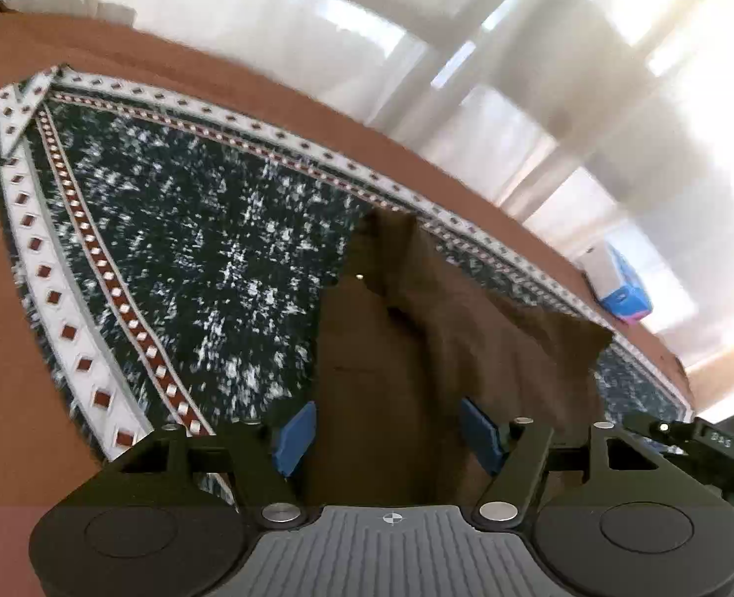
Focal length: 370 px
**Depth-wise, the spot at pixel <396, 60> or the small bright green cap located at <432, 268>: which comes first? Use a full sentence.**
I'd need a view that shows the small bright green cap, and this one doesn't.

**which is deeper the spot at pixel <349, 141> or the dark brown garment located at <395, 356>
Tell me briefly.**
It's the spot at pixel <349, 141>.

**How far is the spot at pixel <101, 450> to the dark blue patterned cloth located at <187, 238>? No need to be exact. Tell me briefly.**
About 126 mm apart.

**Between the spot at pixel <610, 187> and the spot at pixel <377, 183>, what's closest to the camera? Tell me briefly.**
It looks like the spot at pixel <377, 183> is nearer.

